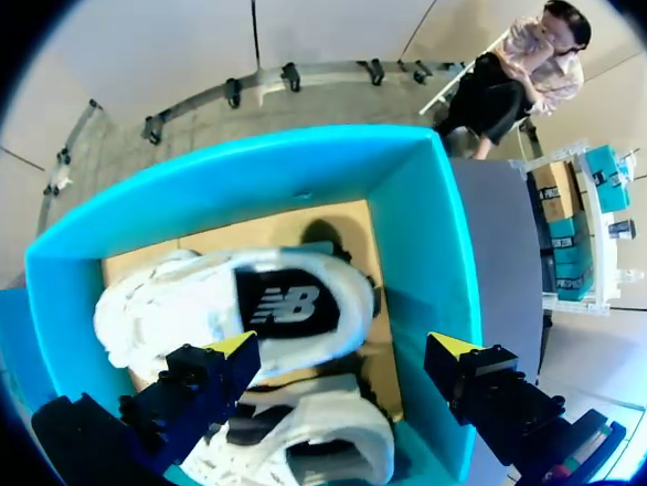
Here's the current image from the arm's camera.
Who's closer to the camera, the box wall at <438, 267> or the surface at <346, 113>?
The box wall at <438, 267>.
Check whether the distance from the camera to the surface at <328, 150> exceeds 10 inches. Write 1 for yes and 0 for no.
0
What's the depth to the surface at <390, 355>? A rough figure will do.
9 inches.
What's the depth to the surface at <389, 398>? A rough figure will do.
9 inches.
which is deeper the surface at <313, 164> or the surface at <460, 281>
The surface at <313, 164>.
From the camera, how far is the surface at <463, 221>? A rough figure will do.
4 inches.
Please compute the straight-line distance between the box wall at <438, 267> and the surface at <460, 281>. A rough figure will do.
1 inch.
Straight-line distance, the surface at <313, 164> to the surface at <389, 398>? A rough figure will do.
11 inches.
